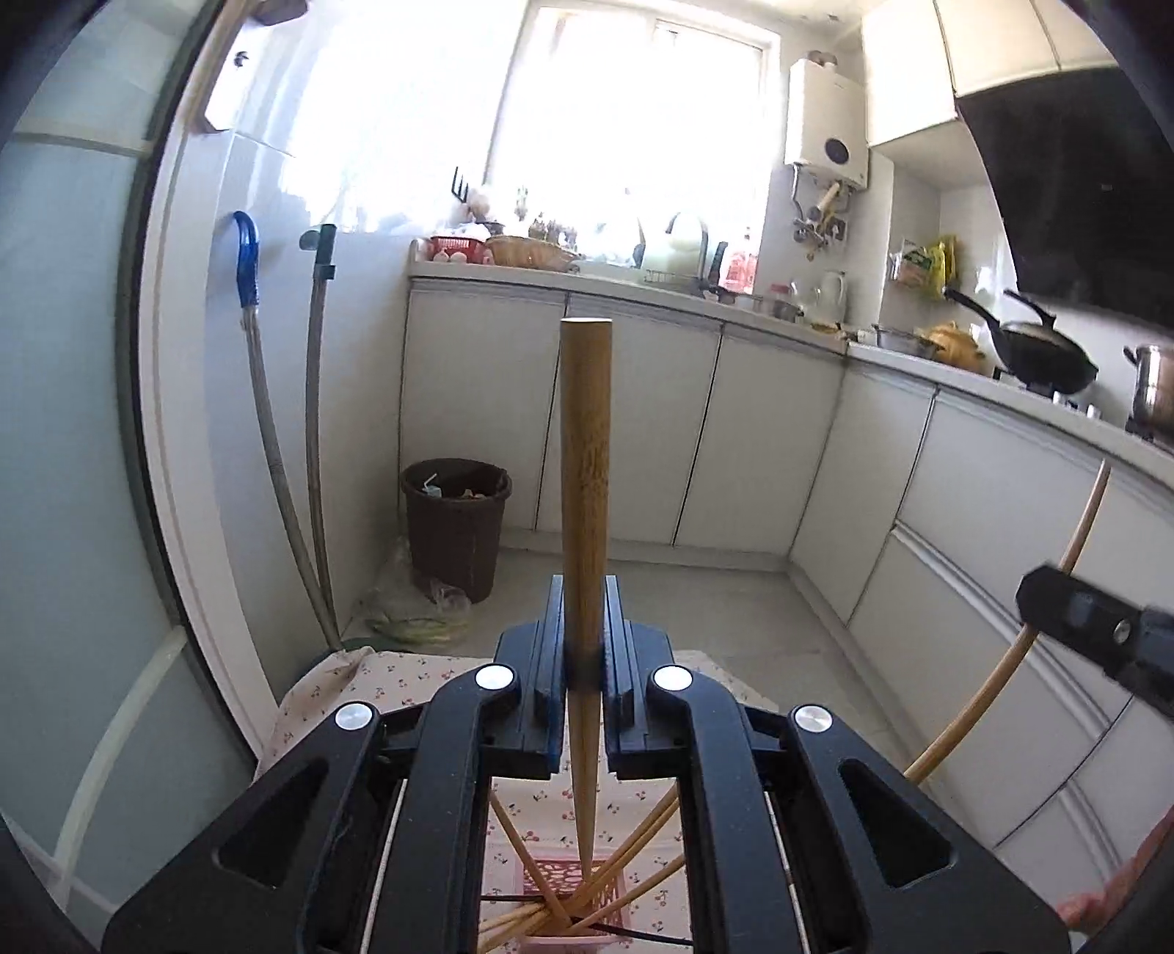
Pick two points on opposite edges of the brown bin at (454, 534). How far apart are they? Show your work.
True size ≈ 21.6 cm
Opposite edges: (406, 518), (499, 536)
Apparent size = √((499 − 406)² + (536 − 518)²) = 95 px
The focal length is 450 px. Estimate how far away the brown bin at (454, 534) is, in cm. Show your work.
Distance from the camera = focal length × true size / apparent size = 450 × 21.6 / 95 = 102.3 cm
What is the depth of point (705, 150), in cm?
143.8
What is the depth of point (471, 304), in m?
1.03
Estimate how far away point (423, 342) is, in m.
1.05
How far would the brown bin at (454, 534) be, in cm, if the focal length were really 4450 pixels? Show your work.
Distance from the camera = focal length × true size / apparent size = 4450 × 21.6 / 95 = 1011.8 cm
